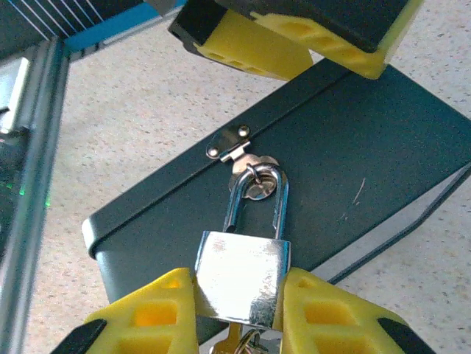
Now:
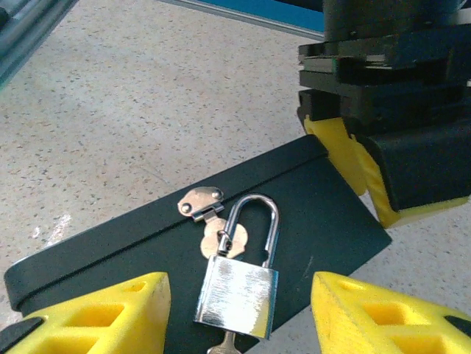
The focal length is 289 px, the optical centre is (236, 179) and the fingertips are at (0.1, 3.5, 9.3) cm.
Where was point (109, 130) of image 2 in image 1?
[139, 169]
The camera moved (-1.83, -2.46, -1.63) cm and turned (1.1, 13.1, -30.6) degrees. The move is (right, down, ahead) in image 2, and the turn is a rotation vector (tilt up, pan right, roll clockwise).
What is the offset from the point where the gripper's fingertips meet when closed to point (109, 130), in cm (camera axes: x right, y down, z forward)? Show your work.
Match in image 1: (139, 169)
Lens distortion: small
Corrected for the turn = (139, 169) rotated by (-1.1, -13.1, 30.6) degrees = (82, 102)
Shift in y = 102 - 130 = -28 px
Pixels from centre = 102 - 179 = -77 px
Depth = (focal length * move down - pixels from centre * move ahead) / shift = (289 * (-2.46) - (-77) * (-1.63)) / (-28) = (-710.94 - 125.51) / (-28) = -836.45 / (-28) = 29.9 cm
Right of the camera: about -13.3 cm
Down from the camera: about -5.2 cm
From the fingertips = (right, down, depth) - fingertips = (-13.3, -5.2, 29.9) - (0.1, 3.5, 9.3) = (-13.4, -8.7, 20.6) cm
Between the fingers? no
